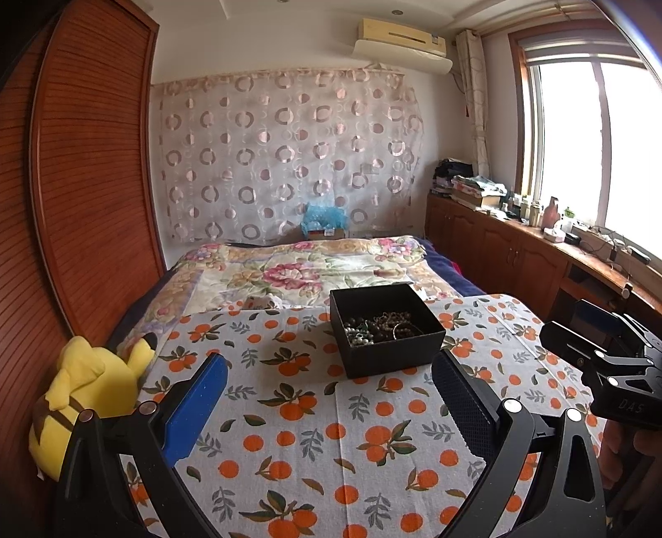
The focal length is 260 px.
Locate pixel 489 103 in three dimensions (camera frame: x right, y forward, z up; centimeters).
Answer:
(138.1, 156.9, 147.8)

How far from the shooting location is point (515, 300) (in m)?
0.447

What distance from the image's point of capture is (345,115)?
1.826 meters

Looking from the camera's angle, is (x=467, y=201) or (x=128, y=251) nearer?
(x=128, y=251)

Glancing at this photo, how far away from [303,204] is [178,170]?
1.132 meters

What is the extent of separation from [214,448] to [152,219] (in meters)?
1.226

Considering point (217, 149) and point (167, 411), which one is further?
point (217, 149)

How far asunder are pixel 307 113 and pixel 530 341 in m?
2.067

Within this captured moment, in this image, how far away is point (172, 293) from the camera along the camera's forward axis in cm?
88.8

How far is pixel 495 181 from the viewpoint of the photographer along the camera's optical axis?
177.0 cm

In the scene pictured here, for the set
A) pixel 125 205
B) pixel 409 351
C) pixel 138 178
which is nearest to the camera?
pixel 409 351

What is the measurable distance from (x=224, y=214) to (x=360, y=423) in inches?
81.95

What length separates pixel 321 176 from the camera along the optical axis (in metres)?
2.036

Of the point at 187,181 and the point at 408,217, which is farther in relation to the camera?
the point at 408,217

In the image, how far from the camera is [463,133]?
77.95 inches

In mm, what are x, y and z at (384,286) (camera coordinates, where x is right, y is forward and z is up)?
(83, 390, -27)

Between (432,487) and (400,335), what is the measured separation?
21.7 centimetres

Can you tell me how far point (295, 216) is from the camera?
212.6 centimetres

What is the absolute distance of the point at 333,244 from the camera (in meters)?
1.494

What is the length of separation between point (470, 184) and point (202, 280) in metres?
1.815

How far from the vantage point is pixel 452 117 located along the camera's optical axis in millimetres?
1922

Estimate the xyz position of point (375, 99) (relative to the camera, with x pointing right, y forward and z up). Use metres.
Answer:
(0.373, 1.786, 1.434)

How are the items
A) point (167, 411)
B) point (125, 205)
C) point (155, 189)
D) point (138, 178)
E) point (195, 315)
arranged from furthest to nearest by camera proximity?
point (155, 189)
point (138, 178)
point (125, 205)
point (195, 315)
point (167, 411)
